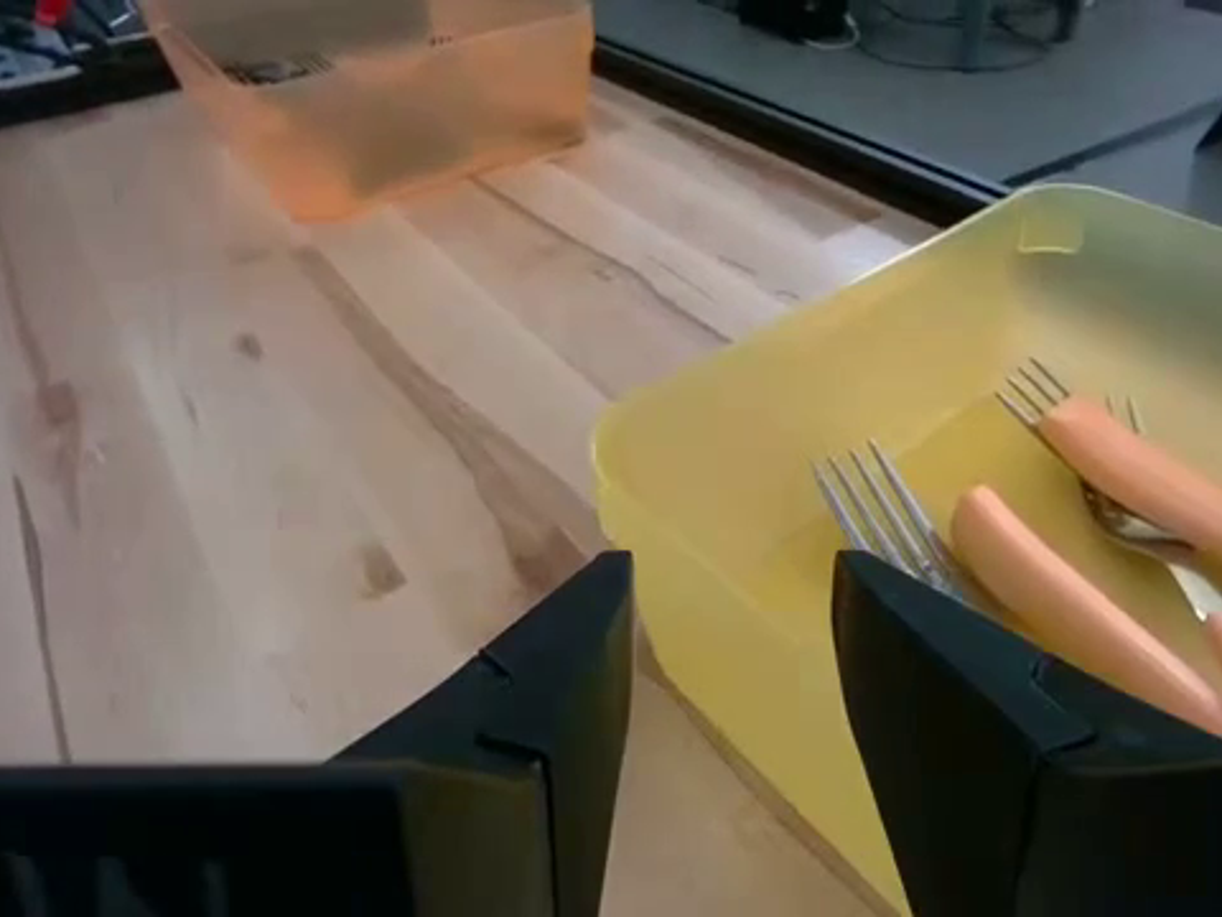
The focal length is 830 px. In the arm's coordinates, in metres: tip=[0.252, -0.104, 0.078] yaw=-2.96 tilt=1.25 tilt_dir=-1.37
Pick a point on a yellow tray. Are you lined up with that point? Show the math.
Yellow tray: pixel (703, 447)
Going straight down, the gripper lands at: (754, 894)
Gap right in the image ≈ -0.007 m
Gap up in the image ≈ 0.081 m
Image right, in the arm's axes = (cos(yaw), sin(yaw)) = (cos(-2.96), sin(-2.96)) = (-0.984, -0.181)
Image up, in the arm's axes = (-sin(yaw), cos(yaw)) = (0.181, -0.984)
Move = gap right · image right + gap up · image up = -0.007 · (-0.984, -0.181) + 0.081 · (0.181, -0.984) = (0.022, -0.078) m
Goal = tip + move = (0.252, -0.104) + (0.022, -0.078) = (0.274, -0.182) m
Distance to move = √(0.022² + (-0.078)²) = 0.081 m
Lined up (within 0.02 m)? 0.081 ≥ 0.02, so no
